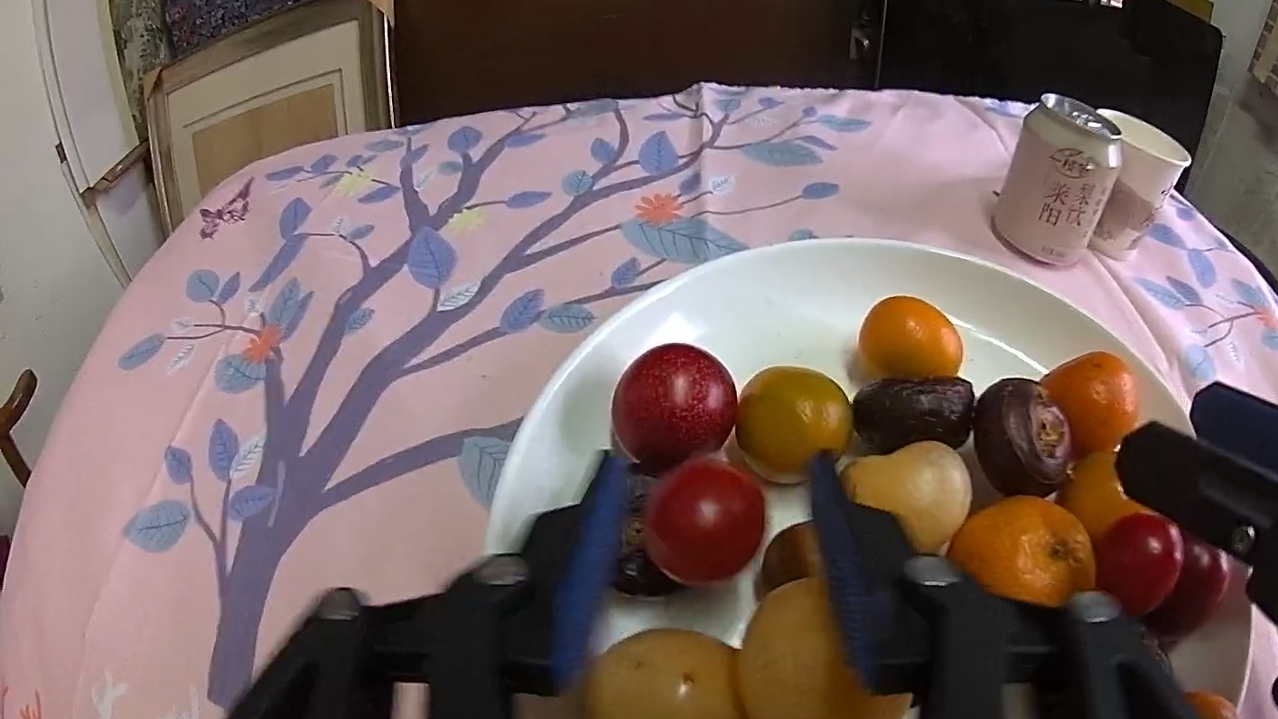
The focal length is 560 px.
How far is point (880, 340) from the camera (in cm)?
19.0
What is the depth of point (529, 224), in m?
0.28
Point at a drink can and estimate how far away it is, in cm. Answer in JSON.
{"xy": [1066, 164], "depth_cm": 24.8}
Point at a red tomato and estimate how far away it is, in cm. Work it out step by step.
Location: (704, 510)
Opposite edges: (644, 522), (764, 522)
Size in the image = 764 - 644 = 120 px
Physical size ≈ 2.6 cm
Depth = focal length * physical size / size in the image = 560 * 2.6 / 120 = 12.1 cm
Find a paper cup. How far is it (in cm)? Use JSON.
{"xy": [1156, 160], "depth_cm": 24.3}
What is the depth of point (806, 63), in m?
0.93
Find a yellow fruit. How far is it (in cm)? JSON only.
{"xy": [810, 711], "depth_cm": 8.4}
